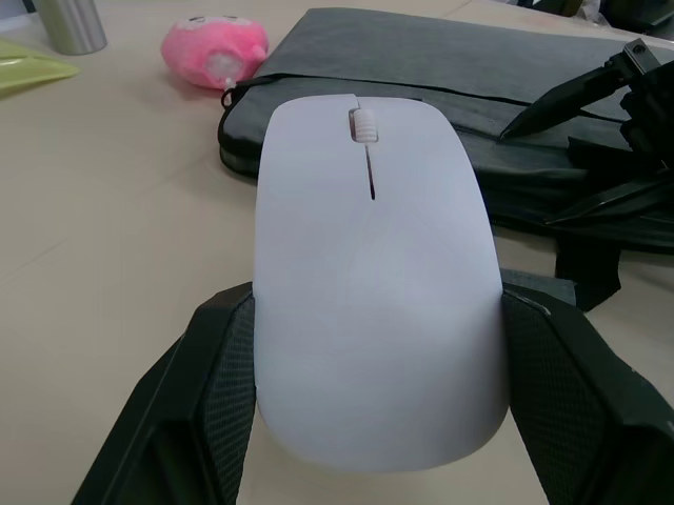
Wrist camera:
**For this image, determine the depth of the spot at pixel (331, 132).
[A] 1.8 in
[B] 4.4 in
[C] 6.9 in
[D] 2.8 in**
[B]

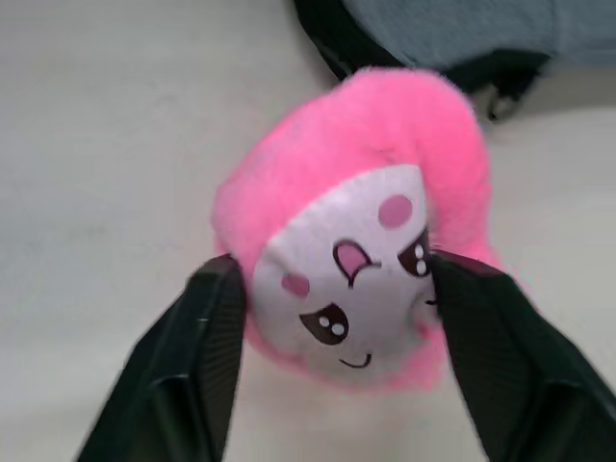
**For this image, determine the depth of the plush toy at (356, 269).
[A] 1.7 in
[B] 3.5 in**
[B]

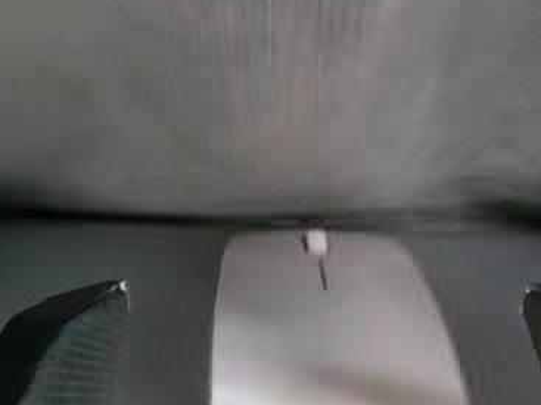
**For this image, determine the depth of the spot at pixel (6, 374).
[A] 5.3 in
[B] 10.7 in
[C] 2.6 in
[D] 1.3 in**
[C]

